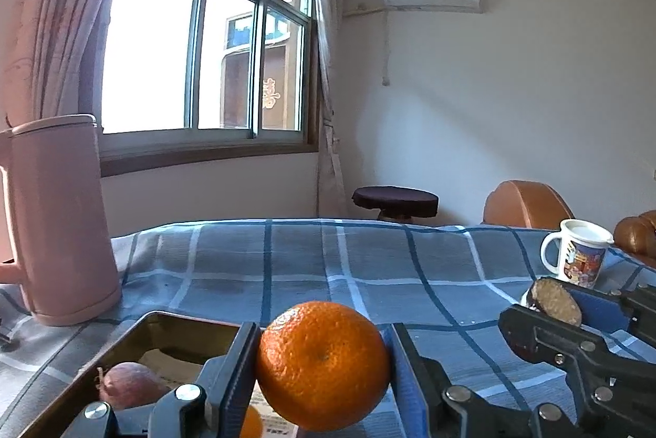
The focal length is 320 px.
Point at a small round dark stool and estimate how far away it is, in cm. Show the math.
Position in the image: (394, 199)
Opposite edges: (351, 198), (437, 210)
Span in the image = √((437 − 351)² + (210 − 198)²) = 87 px
Real span ≈ 60.0 cm
Depth = focal length × real span / span in the image = 320 × 60.0 / 87 = 220.7 cm
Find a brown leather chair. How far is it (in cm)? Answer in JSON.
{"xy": [524, 202], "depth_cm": 123.1}
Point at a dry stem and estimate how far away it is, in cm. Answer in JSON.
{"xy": [101, 378], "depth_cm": 15.7}
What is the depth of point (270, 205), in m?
2.02
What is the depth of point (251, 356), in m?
0.10
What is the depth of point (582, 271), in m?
0.37
